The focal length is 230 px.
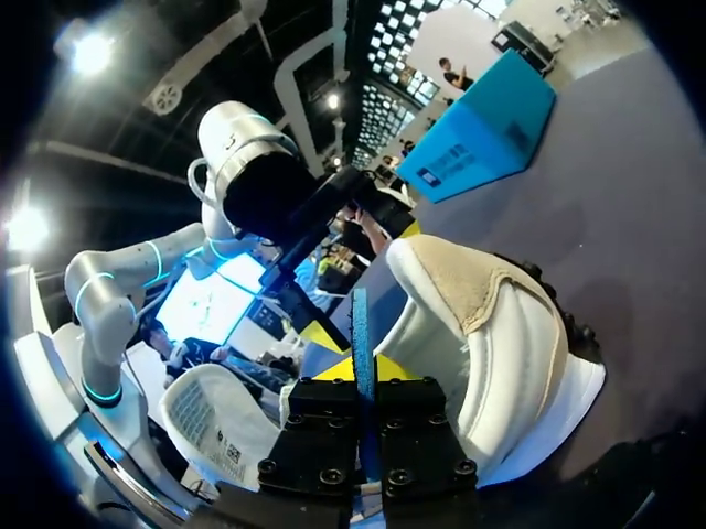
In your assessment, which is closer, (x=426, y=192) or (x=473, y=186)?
(x=473, y=186)

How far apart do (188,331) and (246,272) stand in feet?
2.412

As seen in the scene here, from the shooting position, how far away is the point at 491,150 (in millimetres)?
284

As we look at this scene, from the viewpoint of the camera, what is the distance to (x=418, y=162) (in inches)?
18.59

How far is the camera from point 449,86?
4.210 meters

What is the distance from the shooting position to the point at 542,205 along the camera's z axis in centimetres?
19.6

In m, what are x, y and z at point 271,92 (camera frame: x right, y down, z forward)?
(-2.479, -4.595, 4.250)

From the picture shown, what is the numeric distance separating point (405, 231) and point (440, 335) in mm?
77

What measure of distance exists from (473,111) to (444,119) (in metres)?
0.061

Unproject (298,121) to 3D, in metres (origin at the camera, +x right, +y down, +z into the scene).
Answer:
(-2.159, -4.594, 5.841)

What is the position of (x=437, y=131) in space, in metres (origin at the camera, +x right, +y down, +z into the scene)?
(0.118, -0.239, 0.334)

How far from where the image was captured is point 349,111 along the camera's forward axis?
20.902ft

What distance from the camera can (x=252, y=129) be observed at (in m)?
0.190

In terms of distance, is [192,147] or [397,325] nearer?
[397,325]

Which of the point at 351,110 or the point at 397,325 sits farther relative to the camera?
the point at 351,110

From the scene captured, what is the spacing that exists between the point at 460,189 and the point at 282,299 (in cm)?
42.1

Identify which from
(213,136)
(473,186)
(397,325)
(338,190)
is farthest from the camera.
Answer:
(473,186)

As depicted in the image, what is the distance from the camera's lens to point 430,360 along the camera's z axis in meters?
0.129

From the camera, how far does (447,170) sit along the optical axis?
42.1 cm

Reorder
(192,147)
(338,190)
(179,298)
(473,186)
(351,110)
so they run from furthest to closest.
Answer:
(351,110)
(192,147)
(179,298)
(473,186)
(338,190)

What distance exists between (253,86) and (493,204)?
6.196 meters

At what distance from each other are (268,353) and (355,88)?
7.861 meters

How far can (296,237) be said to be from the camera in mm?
189
